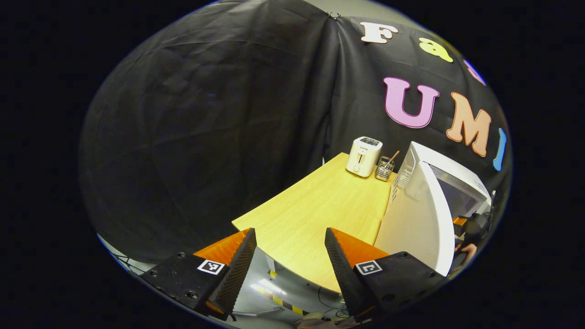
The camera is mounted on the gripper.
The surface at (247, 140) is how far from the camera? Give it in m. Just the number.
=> 0.498
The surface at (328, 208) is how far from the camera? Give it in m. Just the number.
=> 0.414
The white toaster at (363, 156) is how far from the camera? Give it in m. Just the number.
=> 0.569
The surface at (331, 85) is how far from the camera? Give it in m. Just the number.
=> 0.722
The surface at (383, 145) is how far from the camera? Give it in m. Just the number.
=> 0.724
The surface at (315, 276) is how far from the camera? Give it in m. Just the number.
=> 0.215
